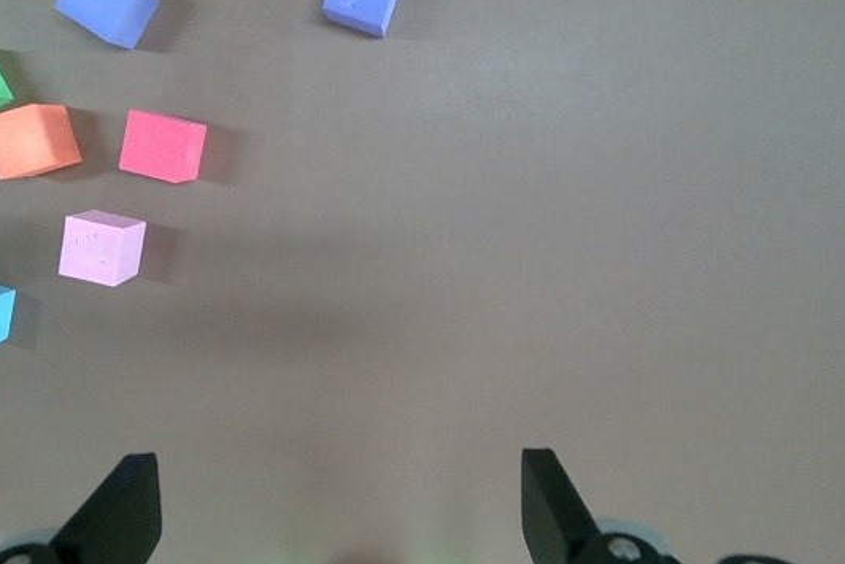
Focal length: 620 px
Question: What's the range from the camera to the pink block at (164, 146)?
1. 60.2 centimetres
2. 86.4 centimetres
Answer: 1. 60.2 centimetres

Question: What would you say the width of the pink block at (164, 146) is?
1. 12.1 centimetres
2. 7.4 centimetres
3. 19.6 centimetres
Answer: 2. 7.4 centimetres

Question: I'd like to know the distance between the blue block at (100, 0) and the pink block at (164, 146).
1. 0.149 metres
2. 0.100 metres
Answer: 1. 0.149 metres

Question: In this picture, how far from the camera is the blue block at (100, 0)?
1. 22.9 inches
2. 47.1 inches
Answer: 1. 22.9 inches

